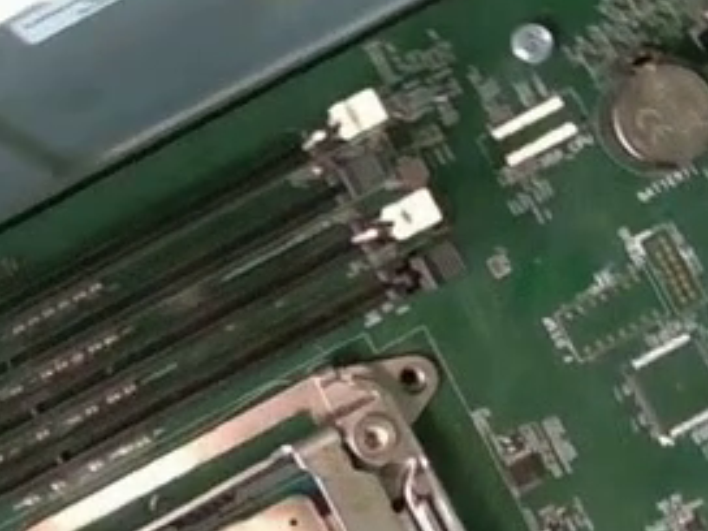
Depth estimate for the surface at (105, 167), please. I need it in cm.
19.6 centimetres

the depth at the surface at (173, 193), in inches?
7.7 inches

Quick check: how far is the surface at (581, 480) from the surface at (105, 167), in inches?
4.4 inches

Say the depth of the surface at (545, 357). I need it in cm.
20.8 centimetres

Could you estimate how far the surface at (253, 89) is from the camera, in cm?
20.0 centimetres

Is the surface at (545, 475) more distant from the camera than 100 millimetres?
yes

